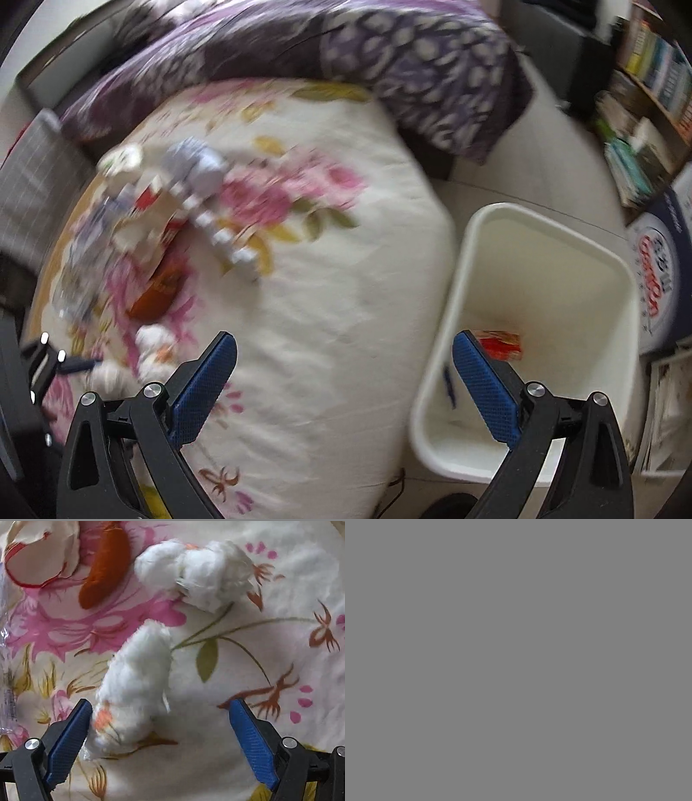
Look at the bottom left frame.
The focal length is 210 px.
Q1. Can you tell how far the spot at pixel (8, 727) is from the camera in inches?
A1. 5.0 inches.

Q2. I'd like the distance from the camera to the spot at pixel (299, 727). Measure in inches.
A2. 4.4 inches.

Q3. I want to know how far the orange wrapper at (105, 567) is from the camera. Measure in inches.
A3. 4.6 inches.

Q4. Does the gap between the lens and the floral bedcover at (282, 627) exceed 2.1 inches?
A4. Yep.

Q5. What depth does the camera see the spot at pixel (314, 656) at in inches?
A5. 4.6 inches.

